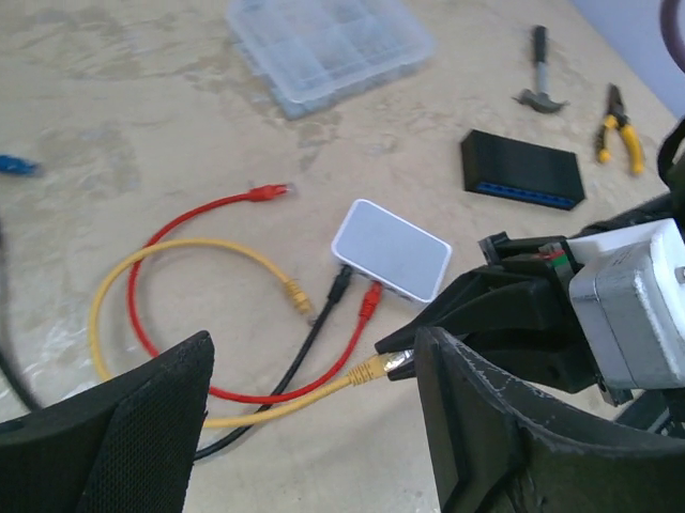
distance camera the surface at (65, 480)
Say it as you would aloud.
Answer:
Sixty-six millimetres
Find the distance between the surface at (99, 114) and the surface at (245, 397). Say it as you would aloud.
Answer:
Two hundred ninety-five millimetres
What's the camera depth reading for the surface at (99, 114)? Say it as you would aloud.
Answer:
Four hundred twenty-five millimetres
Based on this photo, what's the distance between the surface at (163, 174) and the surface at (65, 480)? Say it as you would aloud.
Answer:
Three hundred eighty-seven millimetres
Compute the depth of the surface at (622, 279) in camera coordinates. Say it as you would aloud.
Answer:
One hundred forty-four millimetres
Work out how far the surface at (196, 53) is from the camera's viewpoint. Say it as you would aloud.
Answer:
Four hundred eighty-six millimetres
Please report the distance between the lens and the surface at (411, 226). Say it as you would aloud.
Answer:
Four hundred thirty-nine millimetres
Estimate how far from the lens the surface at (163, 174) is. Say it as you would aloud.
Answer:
Four hundred seventeen millimetres
